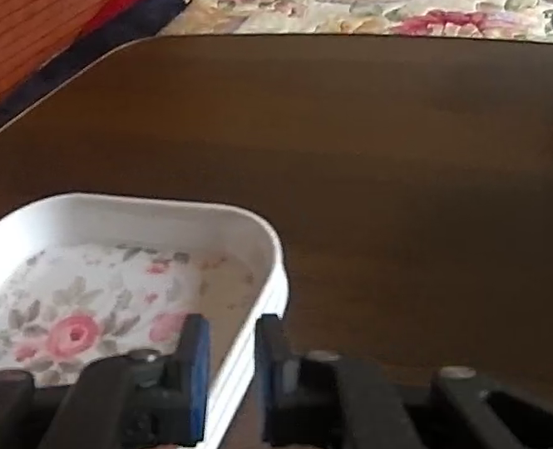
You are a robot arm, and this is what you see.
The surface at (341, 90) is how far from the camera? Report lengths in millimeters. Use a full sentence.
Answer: The z-distance from the camera to the surface at (341, 90) is 408 millimeters.
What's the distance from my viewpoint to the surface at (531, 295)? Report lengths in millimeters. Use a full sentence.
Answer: The distance from the camera to the surface at (531, 295) is 235 millimeters.
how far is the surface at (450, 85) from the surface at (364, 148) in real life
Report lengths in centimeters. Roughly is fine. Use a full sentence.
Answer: The segment joining the surface at (364, 148) and the surface at (450, 85) has a length of 9 centimeters.
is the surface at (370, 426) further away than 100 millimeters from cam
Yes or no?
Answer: No.
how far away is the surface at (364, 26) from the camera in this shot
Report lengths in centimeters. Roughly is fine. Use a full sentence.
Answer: The camera is separated from the surface at (364, 26) by 120 centimeters.
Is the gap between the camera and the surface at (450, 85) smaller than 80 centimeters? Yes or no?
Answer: Yes.
